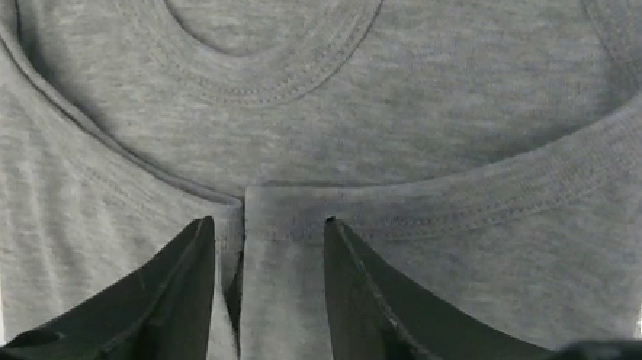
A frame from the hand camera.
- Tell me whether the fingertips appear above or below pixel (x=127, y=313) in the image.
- Above.
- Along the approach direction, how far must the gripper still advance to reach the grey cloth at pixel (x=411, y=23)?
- 43 mm forward.
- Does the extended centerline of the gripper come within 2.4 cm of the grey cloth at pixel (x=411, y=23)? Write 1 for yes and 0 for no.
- 0
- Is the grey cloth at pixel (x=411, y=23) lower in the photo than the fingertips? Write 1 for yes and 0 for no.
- 0.
